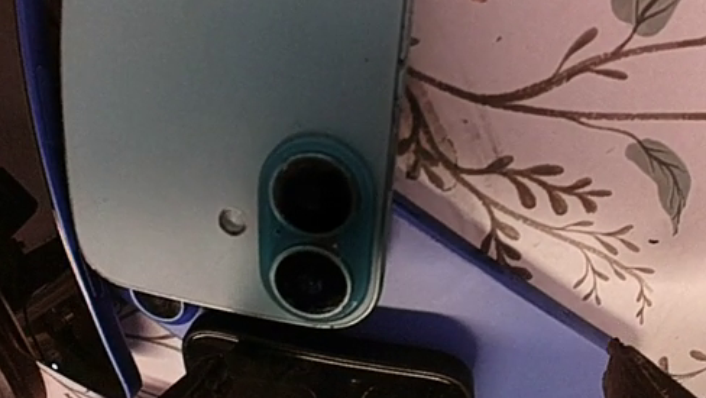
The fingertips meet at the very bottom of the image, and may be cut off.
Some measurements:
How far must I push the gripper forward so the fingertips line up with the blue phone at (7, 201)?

1.5cm

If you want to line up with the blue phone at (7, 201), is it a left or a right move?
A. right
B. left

B. left

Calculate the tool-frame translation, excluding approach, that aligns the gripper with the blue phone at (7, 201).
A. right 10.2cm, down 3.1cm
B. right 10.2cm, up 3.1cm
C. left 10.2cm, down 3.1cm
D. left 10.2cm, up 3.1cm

D. left 10.2cm, up 3.1cm

